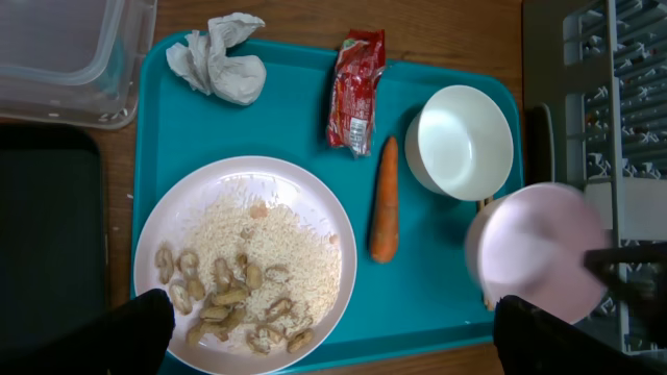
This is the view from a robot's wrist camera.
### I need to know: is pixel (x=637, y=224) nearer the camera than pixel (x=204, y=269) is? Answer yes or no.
no

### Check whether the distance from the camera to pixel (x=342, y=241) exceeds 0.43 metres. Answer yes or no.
no

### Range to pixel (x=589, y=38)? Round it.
0.38 metres

